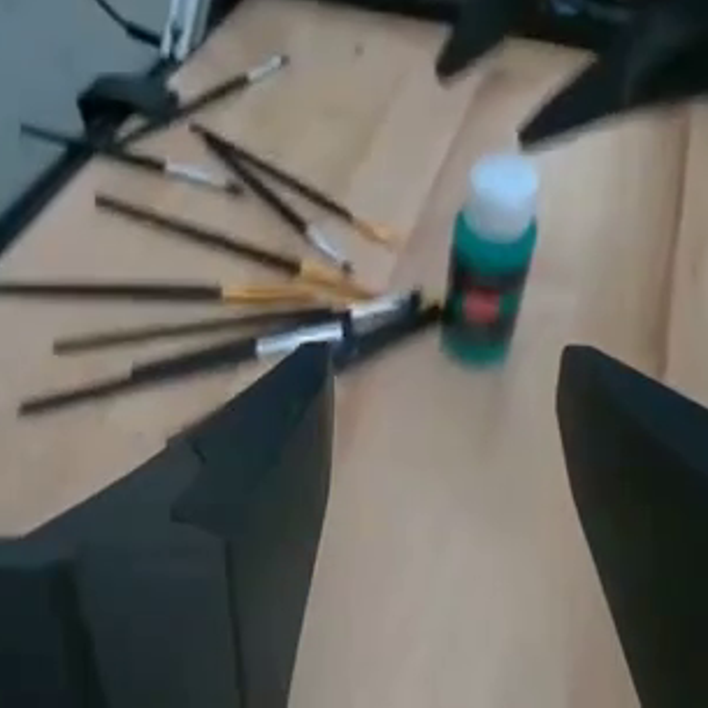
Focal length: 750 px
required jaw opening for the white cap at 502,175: 0.024m.
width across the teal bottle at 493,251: 0.031m.
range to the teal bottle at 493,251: 0.298m.
